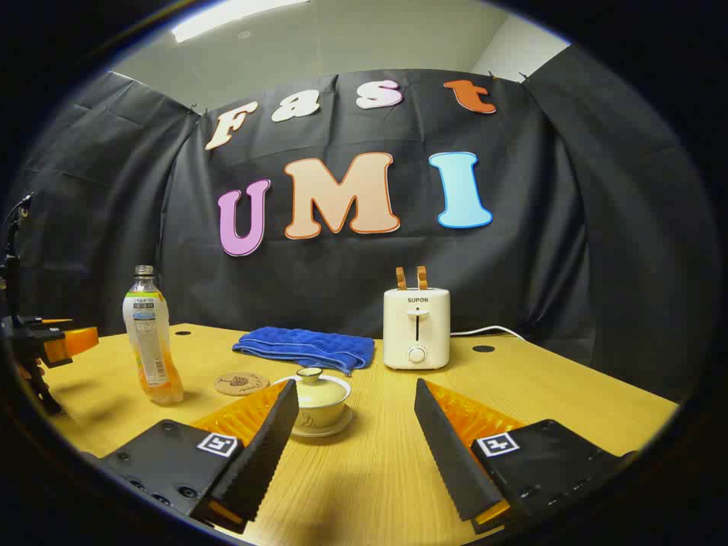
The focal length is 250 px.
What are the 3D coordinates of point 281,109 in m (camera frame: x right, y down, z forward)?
(-0.370, -0.850, 0.831)

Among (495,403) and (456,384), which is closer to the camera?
(495,403)

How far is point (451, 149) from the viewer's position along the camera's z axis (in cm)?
72.6

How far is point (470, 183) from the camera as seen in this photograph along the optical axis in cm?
69.1

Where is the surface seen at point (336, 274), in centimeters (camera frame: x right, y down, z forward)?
(-8.8, 0.7, 76.9)

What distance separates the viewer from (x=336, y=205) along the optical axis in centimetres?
76.8

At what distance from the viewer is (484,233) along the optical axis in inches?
26.15

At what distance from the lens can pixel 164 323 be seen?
240 mm

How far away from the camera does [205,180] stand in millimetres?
809

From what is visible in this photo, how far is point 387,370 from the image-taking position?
45.7cm

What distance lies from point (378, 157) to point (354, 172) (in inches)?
4.23

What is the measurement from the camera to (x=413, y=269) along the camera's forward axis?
74.8 centimetres

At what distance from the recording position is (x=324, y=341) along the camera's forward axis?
0.566 meters

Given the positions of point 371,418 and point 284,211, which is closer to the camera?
point 371,418

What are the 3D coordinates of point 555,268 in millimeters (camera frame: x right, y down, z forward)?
(563, -18, 556)

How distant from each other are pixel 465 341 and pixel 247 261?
2.541ft

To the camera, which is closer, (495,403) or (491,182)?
(495,403)

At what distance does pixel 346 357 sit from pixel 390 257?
0.397 m

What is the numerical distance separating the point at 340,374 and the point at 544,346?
638 millimetres

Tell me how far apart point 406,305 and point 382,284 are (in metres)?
0.327

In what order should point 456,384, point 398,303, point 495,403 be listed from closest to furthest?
point 495,403, point 456,384, point 398,303

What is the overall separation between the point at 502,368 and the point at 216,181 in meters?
1.188

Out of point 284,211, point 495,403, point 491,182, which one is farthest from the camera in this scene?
point 284,211
